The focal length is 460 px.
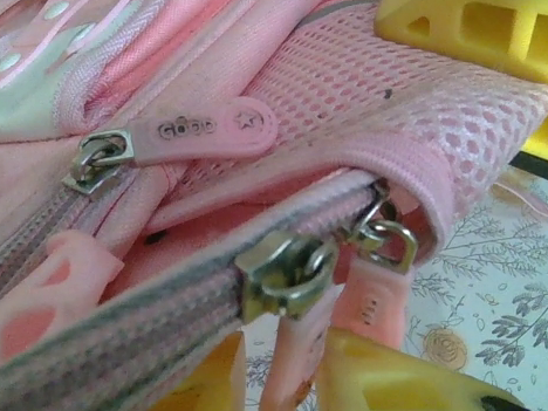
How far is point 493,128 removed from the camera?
0.248 ft

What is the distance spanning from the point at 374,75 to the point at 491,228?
0.299 m

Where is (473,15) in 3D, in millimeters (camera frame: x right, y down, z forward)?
(37, -35, 83)

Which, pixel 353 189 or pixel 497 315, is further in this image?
pixel 497 315

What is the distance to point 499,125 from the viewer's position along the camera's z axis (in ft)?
0.249

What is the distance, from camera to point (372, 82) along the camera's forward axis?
9.3 centimetres

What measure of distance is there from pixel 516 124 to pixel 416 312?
23.5 cm

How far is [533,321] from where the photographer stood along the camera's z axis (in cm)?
30.1

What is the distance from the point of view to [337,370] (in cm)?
7.3

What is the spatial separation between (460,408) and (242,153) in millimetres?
59

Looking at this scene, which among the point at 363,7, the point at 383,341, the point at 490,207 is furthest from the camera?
the point at 490,207

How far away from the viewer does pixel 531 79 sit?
81 millimetres

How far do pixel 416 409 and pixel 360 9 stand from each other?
93 mm

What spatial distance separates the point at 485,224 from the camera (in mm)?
353

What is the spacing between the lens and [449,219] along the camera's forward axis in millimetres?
72

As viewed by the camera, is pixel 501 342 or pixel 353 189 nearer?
pixel 353 189

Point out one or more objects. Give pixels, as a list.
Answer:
- mesh pocket [362,90]

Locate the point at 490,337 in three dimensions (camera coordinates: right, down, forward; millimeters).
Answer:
(135, 82, 288)
